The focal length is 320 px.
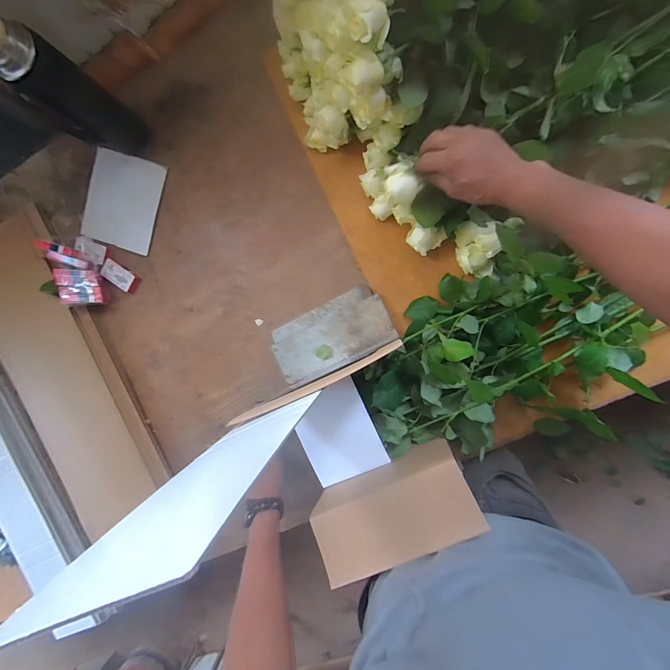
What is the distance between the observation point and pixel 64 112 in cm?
49.6

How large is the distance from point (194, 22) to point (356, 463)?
0.809m

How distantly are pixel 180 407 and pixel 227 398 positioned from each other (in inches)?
4.04

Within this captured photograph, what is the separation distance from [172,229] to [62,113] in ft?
0.702

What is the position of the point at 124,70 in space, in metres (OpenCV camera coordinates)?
(-0.393, -0.492, 0.598)

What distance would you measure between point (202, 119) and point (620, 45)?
64.1 centimetres

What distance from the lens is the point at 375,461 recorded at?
1.638 ft

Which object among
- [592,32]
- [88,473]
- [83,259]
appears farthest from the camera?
[88,473]

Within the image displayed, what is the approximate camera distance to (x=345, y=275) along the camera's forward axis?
0.580 meters

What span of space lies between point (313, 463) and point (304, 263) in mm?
342

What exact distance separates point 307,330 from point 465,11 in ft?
1.555

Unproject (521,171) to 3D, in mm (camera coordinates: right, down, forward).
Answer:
(218, -192, 376)

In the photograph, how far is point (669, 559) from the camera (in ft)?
3.872

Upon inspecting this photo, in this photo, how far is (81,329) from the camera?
2.063 feet

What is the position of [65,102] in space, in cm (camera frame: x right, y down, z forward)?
(-40.5, -34.9, 48.2)

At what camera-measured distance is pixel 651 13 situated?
1.375ft

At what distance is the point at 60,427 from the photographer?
68.0cm

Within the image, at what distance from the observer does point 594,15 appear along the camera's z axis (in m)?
0.440

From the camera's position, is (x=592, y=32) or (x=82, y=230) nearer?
(x=592, y=32)

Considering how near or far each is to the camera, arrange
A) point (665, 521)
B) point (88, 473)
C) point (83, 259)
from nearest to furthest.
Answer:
point (83, 259) < point (88, 473) < point (665, 521)

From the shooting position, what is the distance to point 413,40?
0.395 meters

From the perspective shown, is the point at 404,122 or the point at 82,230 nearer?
the point at 404,122

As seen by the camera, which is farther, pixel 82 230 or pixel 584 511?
pixel 584 511
